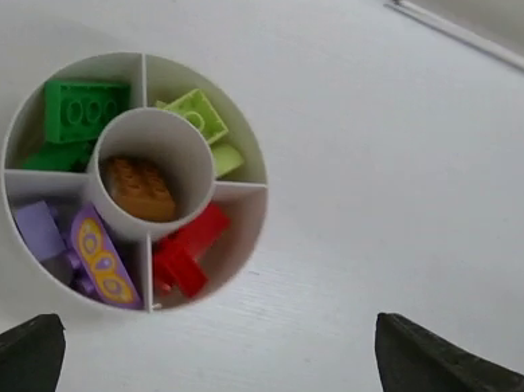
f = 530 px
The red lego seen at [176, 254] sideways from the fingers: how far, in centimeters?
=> Left by 2.9 cm.
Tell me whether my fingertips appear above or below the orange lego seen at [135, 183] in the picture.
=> Below.
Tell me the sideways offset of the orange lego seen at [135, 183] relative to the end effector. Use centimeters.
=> Left by 5.0 cm.
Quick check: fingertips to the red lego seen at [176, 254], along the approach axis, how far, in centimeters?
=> 11.8 cm.
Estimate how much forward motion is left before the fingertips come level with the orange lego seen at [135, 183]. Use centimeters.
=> 14.0 cm.
